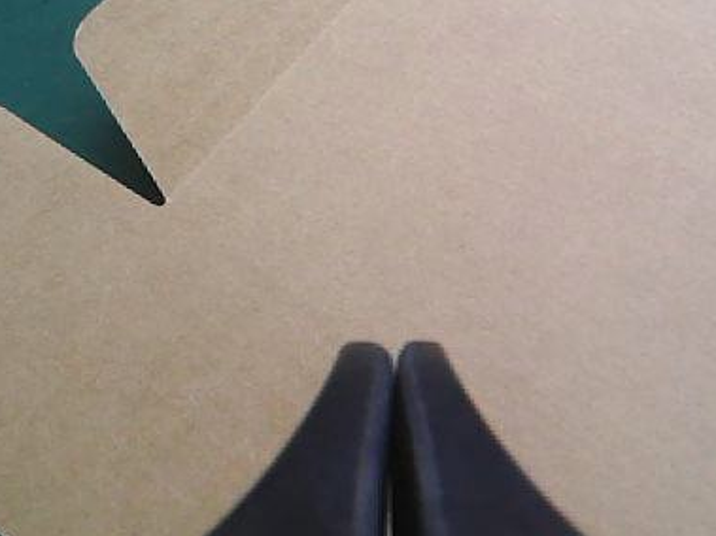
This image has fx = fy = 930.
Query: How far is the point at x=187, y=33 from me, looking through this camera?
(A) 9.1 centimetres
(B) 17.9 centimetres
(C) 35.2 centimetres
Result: (C) 35.2 centimetres
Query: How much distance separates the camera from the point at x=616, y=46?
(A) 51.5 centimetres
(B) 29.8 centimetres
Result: (B) 29.8 centimetres
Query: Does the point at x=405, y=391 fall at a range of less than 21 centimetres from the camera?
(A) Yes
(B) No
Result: (A) Yes
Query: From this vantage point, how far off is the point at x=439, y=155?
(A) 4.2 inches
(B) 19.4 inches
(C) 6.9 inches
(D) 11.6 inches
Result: (D) 11.6 inches
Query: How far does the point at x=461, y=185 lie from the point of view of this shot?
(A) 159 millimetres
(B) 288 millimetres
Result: (B) 288 millimetres
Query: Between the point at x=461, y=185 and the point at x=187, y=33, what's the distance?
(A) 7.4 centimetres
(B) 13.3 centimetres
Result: (B) 13.3 centimetres
